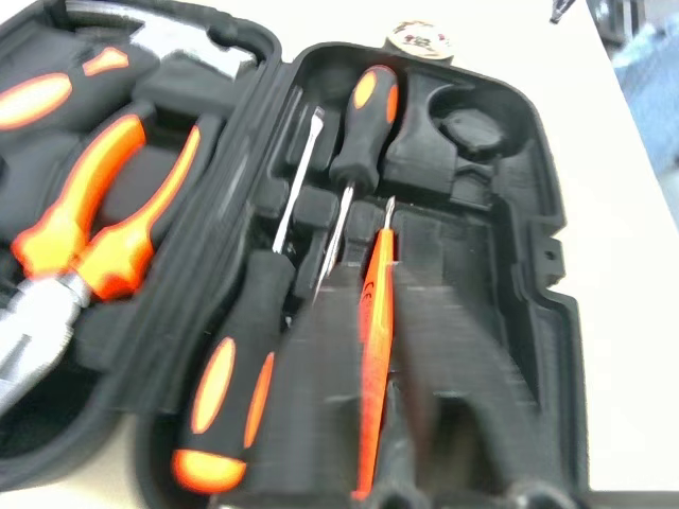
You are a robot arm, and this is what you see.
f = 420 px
- Euclidean the surface at column 27, row 414–the surface at column 265, row 64 (cm): 18.4
- closer one (the surface at column 27, row 414, the surface at column 302, row 323): surface at column 302, row 323
- the surface at column 265, row 64 distance from viewpoint (cm): 21.7
- the surface at column 469, row 159 distance to camera (cm): 21.7
- the surface at column 174, row 123 distance from viewpoint (cm): 20.0
